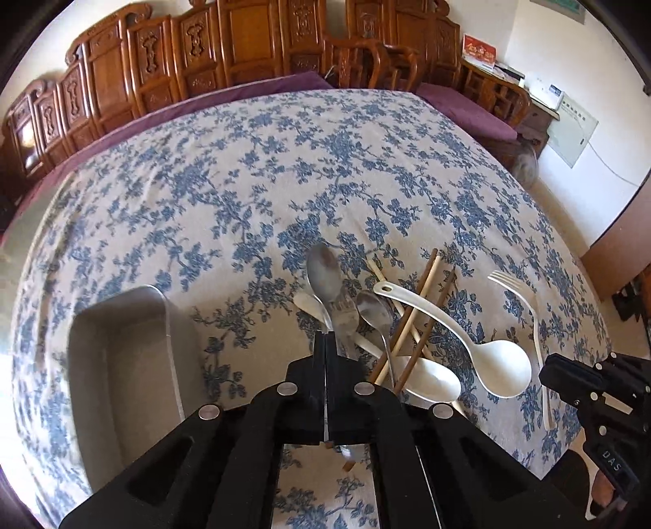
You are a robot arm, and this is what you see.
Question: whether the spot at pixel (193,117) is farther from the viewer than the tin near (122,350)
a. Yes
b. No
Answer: a. Yes

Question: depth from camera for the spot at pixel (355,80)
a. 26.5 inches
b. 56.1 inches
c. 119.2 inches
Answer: a. 26.5 inches

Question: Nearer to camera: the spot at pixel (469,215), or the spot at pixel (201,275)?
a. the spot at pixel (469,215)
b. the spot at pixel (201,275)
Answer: b. the spot at pixel (201,275)

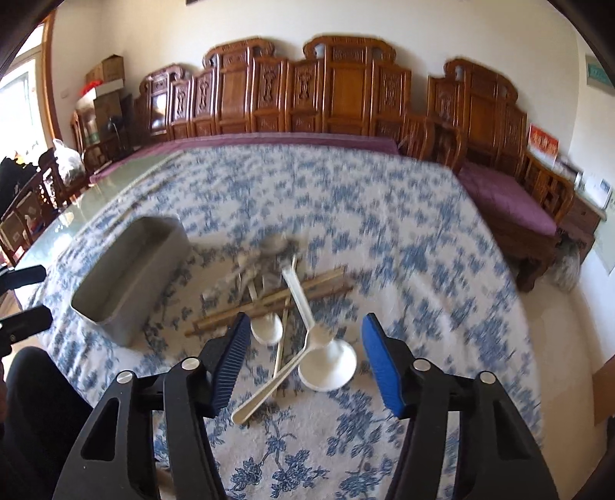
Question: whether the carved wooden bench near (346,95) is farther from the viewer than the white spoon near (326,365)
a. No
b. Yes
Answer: b. Yes

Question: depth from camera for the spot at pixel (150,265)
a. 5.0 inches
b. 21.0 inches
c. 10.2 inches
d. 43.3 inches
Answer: c. 10.2 inches

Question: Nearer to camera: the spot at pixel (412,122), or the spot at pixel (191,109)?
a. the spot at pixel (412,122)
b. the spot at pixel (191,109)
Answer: a. the spot at pixel (412,122)

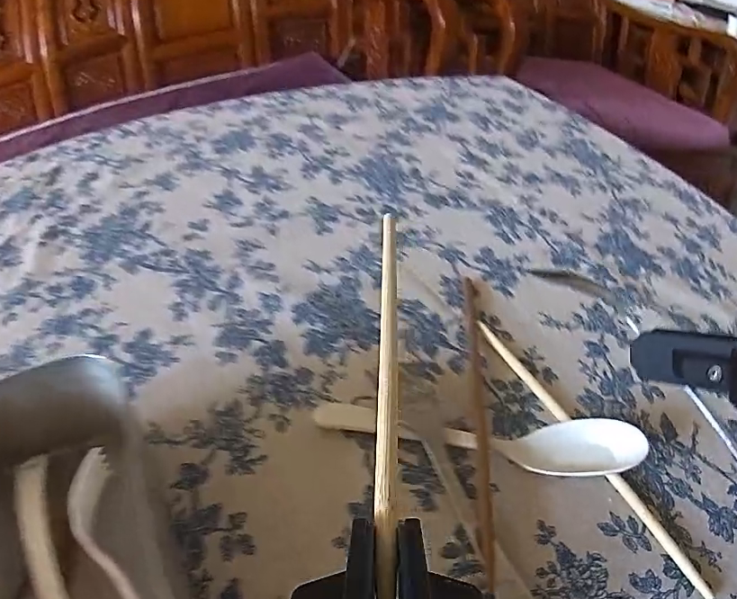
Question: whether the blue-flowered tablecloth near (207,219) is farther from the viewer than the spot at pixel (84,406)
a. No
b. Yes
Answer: b. Yes

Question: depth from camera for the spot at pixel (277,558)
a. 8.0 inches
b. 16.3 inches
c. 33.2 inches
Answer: a. 8.0 inches

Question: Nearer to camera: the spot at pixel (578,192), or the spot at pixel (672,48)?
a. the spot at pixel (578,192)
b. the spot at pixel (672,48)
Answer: a. the spot at pixel (578,192)

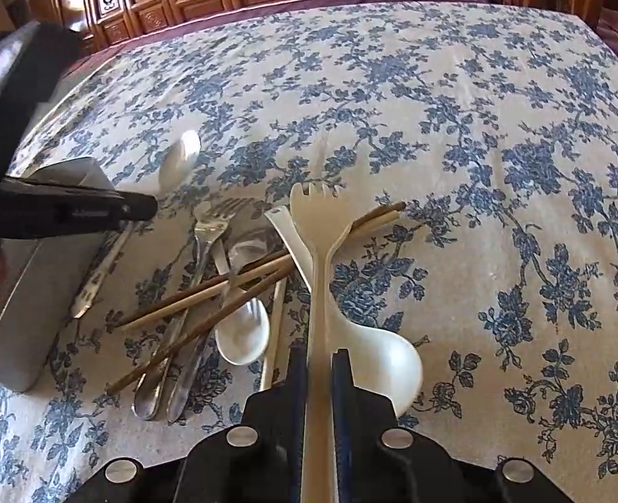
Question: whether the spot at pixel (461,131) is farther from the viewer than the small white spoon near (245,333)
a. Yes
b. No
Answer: a. Yes

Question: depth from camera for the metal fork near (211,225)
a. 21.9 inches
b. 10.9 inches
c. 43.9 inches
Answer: b. 10.9 inches

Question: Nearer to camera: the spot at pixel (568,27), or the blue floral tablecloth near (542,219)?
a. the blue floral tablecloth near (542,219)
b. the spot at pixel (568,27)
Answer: a. the blue floral tablecloth near (542,219)

